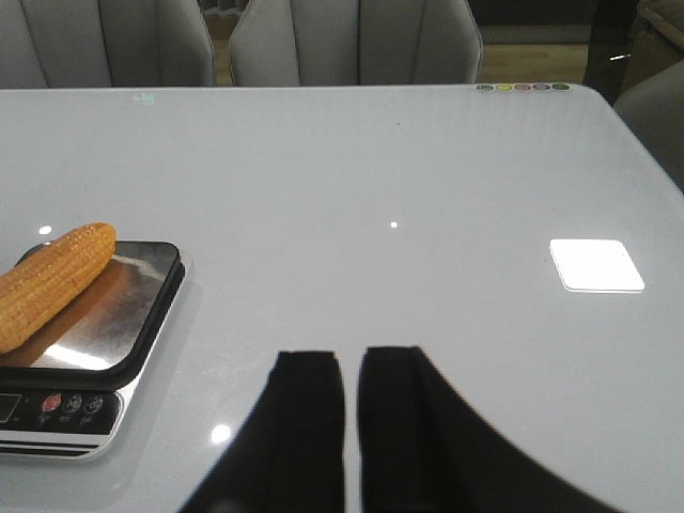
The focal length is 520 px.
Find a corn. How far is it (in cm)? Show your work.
Location: (44, 283)
Endpoints: (28, 257), (67, 302)
Span in the image = √((67 − 28)² + (302 − 257)²) = 60 px
True span ≈ 4.4 cm
Distance = focal length × true span / span in the image = 520 × 4.4 / 60 = 38.1 cm
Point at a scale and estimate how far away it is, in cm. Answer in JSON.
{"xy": [70, 382], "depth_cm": 37.1}
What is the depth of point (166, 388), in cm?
39.8
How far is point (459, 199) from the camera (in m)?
0.60
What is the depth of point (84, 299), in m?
0.42
